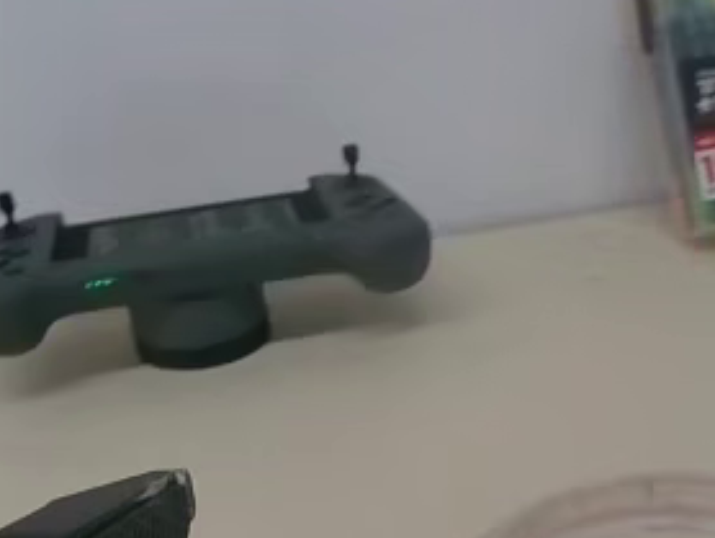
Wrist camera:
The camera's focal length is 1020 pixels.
<question>So how far away from us is the spot at column 657, row 78 in this picture? Give it in inches. Reply in plain English.</question>
<answer>From the look of it, the spot at column 657, row 78 is 21.1 inches from the camera.</answer>
<question>does the spot at column 669, row 96 exceed 10 inches in distance from the camera</question>
<answer>Yes.</answer>
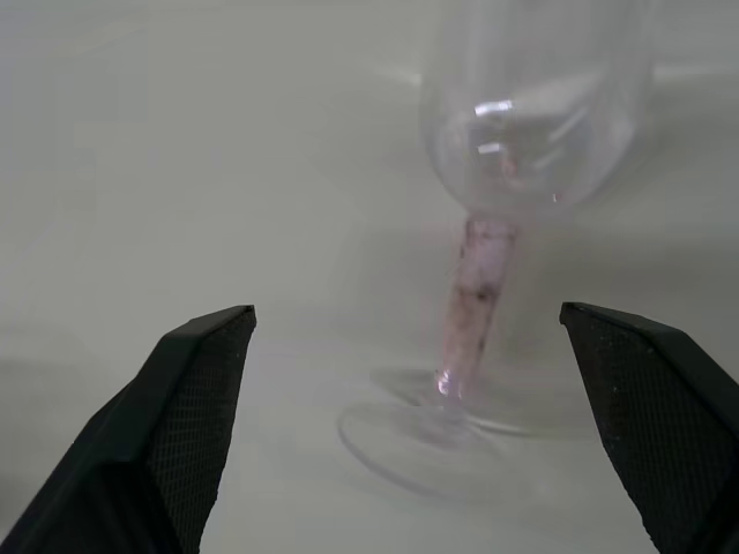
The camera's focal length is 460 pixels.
<question>So how far away from us is the spot at column 714, row 463 in this picture? Give it in inches. Reply in plain English.</question>
<answer>From the look of it, the spot at column 714, row 463 is 2.4 inches from the camera.</answer>
<question>does the spot at column 187, row 536 exceed 2 inches in distance from the camera</question>
<answer>Yes.</answer>
